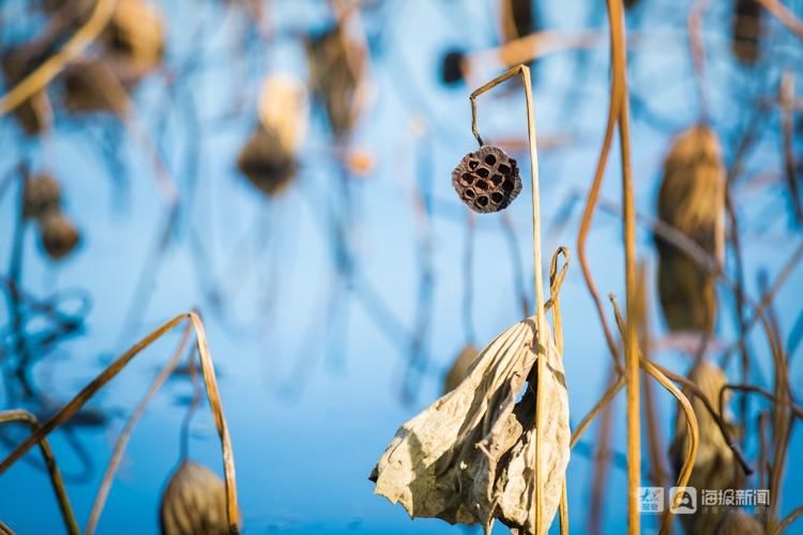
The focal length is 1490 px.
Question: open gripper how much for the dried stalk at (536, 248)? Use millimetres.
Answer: It measures about 8mm.

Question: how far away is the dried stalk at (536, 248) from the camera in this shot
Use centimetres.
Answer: It's 168.8cm away.

